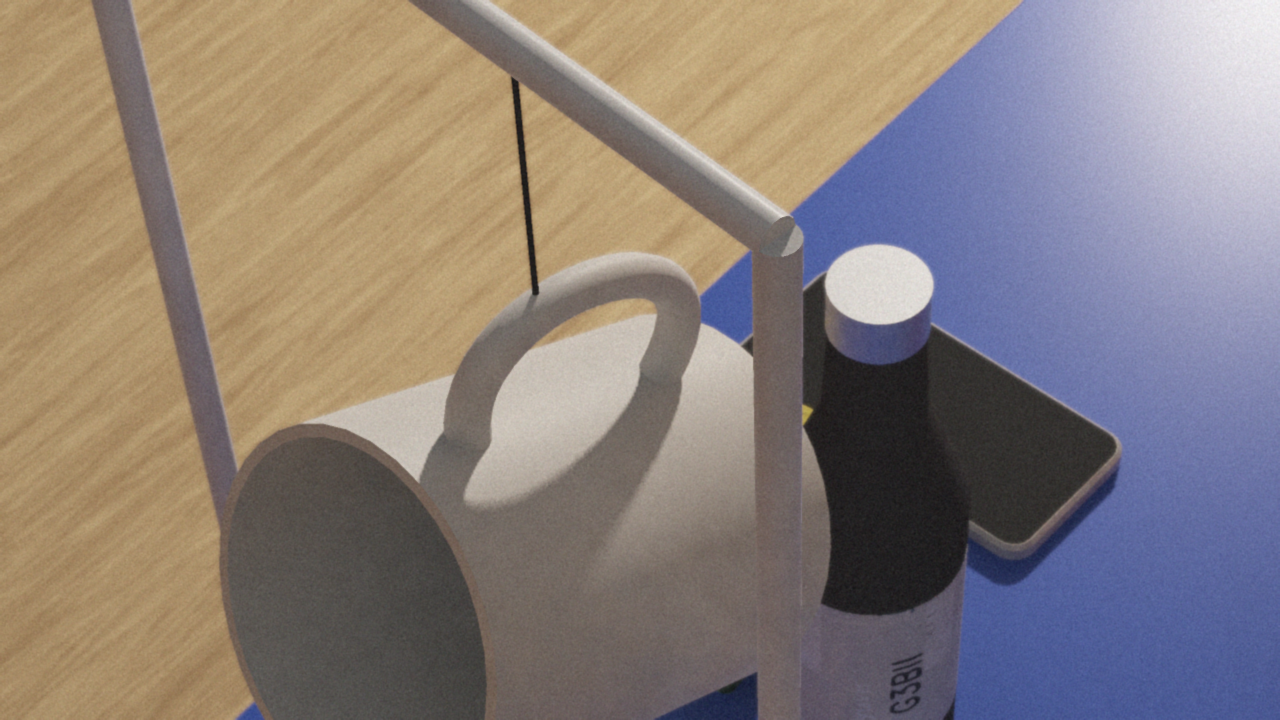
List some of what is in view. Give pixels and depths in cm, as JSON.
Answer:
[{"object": "mug", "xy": [536, 520], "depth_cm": 59.5}]

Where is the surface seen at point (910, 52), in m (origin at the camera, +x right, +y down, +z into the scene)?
(0.231, -0.263, 2.472)

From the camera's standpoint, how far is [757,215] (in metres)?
0.503

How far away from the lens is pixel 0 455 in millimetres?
2217

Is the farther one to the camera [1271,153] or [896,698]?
[1271,153]

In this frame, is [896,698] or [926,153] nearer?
[896,698]

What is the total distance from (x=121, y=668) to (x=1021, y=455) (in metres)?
1.166

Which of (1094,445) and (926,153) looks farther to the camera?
(926,153)

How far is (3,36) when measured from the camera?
253.0cm

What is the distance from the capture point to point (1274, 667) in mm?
996

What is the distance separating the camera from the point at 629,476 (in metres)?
0.615

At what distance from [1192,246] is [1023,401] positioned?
112mm

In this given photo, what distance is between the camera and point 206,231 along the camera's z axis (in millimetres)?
2365

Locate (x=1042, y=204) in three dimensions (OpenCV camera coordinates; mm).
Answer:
(159, -62, 1145)

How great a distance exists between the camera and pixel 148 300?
2317mm

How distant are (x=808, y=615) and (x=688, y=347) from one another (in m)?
0.072

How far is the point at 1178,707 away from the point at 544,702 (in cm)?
44.4

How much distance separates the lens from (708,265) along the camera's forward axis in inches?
91.29
